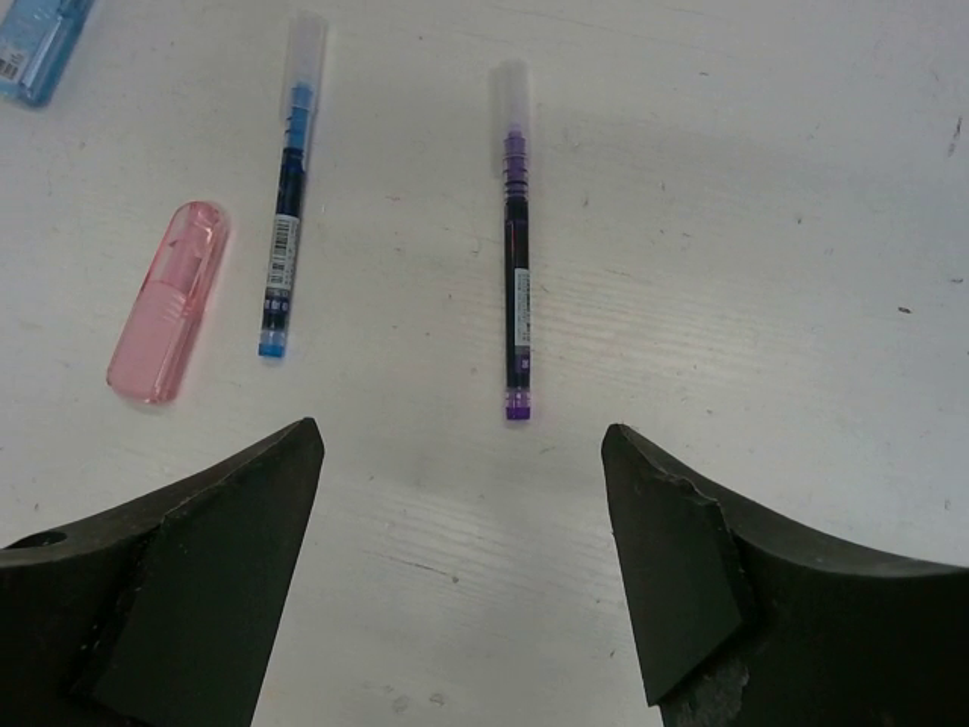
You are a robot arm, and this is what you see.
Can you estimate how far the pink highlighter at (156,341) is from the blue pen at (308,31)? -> 14.5 centimetres.
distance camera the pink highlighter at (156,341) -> 23.9 centimetres.
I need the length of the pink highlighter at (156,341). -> 8.5 centimetres.
